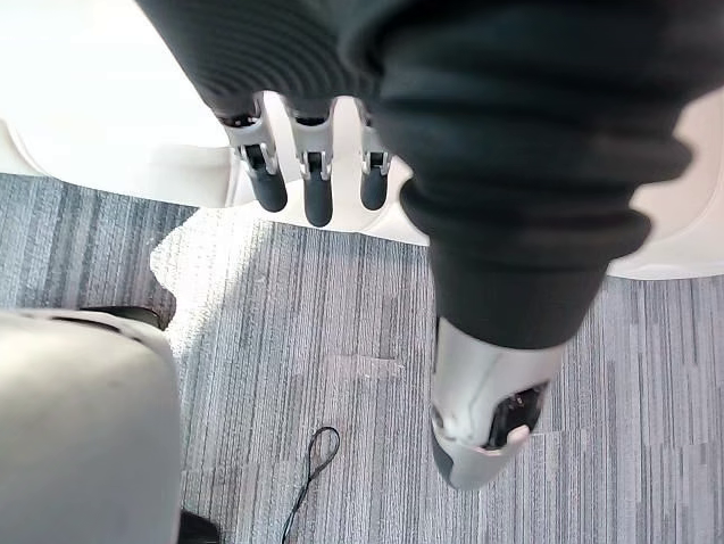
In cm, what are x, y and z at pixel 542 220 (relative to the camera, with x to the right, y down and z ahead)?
(3.0, -0.9, 5.6)

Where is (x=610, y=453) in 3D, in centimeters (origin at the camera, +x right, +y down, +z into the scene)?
(61.5, 44.8, 81.3)

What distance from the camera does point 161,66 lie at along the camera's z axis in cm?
22.3

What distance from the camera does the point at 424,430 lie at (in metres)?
0.664

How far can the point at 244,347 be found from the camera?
56.1 cm

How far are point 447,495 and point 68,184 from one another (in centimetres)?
83.9

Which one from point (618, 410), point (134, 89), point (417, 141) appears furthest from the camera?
point (618, 410)

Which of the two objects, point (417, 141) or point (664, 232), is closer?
point (417, 141)

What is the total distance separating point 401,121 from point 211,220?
0.564 meters

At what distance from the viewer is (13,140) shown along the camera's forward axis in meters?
0.302

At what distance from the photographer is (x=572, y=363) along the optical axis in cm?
79.8

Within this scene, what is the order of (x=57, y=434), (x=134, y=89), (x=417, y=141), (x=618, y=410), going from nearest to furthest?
(x=417, y=141) → (x=57, y=434) → (x=134, y=89) → (x=618, y=410)

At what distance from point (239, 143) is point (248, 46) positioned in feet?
0.269

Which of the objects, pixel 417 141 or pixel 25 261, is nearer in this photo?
pixel 417 141

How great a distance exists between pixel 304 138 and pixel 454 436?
5.56 inches

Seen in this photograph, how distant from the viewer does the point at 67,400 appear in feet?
0.521

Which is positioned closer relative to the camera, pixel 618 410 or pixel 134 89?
pixel 134 89

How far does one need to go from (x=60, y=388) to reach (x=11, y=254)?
45.3 centimetres

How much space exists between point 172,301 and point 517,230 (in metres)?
0.572

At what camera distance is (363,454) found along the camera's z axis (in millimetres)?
617

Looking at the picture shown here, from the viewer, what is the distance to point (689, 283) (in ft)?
3.260

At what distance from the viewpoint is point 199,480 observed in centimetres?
52.0

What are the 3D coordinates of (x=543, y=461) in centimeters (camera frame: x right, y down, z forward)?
(41.0, 42.7, 74.7)
